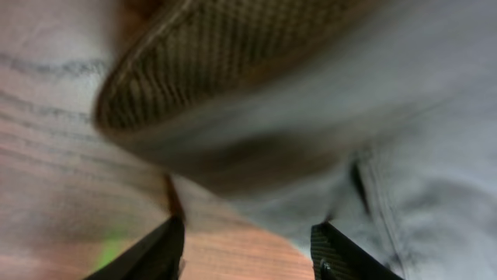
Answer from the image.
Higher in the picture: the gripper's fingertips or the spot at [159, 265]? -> the gripper's fingertips
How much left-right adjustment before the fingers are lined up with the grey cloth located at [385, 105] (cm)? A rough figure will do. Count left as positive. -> -4
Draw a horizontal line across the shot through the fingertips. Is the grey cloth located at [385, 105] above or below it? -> above
